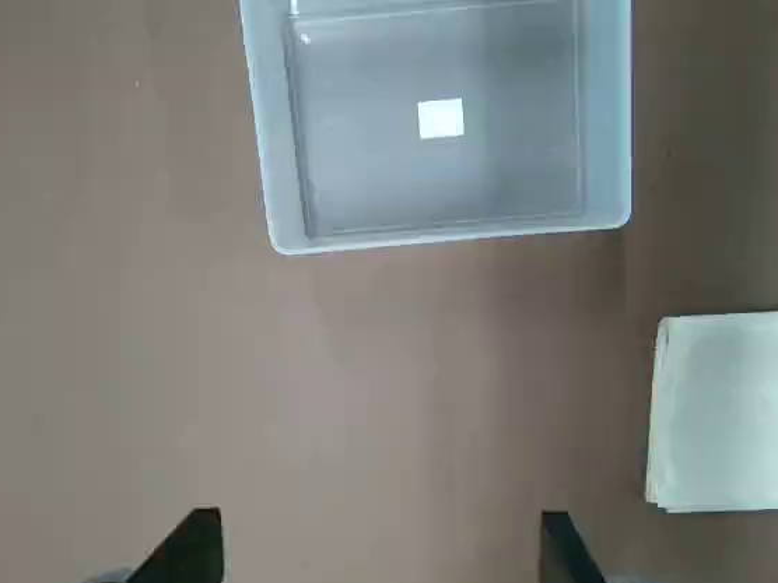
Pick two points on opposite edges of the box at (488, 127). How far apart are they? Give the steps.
True size ≈ 32.5 cm
Opposite edges: (256, 127), (630, 127)
Apparent size = 630 - 256 = 374 px
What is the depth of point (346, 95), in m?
0.56
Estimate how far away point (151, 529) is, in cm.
64.6
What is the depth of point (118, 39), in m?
0.55
